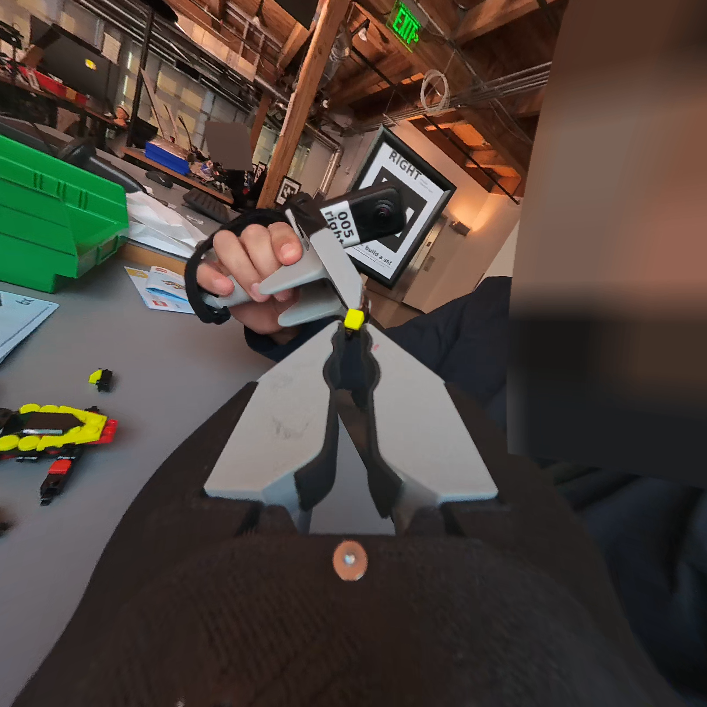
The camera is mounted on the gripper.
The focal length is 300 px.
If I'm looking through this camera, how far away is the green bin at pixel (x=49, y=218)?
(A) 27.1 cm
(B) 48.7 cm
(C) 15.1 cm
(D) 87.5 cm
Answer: A
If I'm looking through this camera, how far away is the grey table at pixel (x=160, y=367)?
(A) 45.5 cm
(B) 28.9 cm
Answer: B
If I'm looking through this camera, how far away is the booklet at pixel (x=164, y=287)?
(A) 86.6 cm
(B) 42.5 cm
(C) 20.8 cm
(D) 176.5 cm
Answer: B
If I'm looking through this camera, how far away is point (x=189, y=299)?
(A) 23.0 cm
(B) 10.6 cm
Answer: A
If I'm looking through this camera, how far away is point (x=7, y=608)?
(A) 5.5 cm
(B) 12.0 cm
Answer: B
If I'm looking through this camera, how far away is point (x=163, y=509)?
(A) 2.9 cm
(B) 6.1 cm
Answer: B
